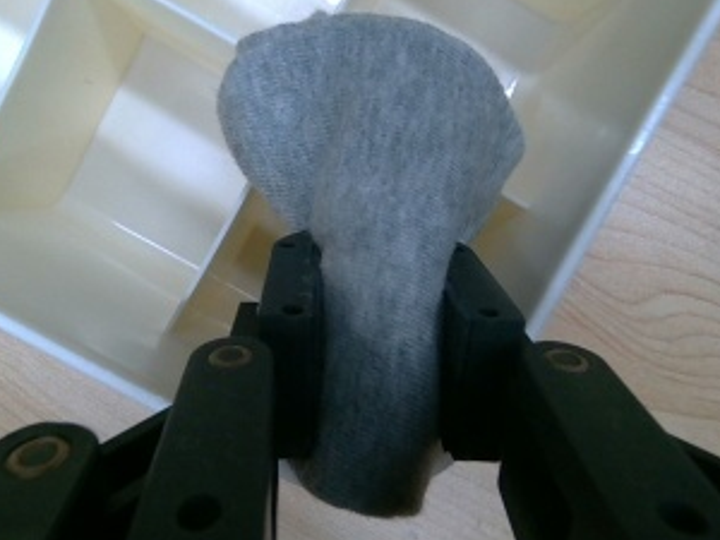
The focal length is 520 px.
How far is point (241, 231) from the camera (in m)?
0.165
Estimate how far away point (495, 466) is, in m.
0.170
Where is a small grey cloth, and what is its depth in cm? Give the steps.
Position in the image: (370, 126)
Opposite edges: (347, 16), (438, 438)
Span in pixels = √((438 − 347)² + (438 − 16)²) = 432 px
Real span ≈ 7.0 cm
Distance = focal length × real span ÷ span in pixels = 520 × 7.0 ÷ 432 = 8.4 cm
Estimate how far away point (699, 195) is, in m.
0.163
